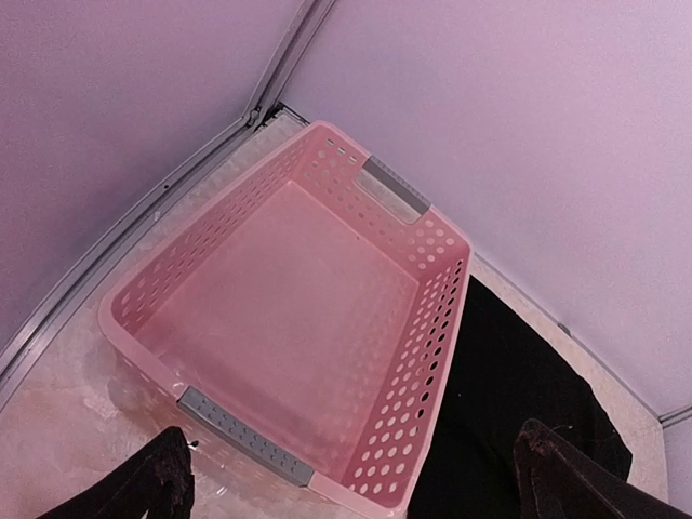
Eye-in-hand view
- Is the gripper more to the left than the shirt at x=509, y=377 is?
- yep
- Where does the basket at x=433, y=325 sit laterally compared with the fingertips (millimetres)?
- 78 millimetres right, approximately.
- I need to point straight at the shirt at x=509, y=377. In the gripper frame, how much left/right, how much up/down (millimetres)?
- Go 204 millimetres right and 237 millimetres down.
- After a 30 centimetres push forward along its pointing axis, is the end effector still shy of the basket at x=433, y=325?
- nope
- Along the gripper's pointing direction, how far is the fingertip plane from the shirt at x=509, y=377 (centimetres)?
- Close to 26.3 centimetres.
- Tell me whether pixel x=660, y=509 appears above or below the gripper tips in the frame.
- In the frame, pixel x=660, y=509 is below the gripper tips.
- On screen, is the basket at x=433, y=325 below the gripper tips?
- Nope.
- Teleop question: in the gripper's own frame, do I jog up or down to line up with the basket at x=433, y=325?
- You'd move down.
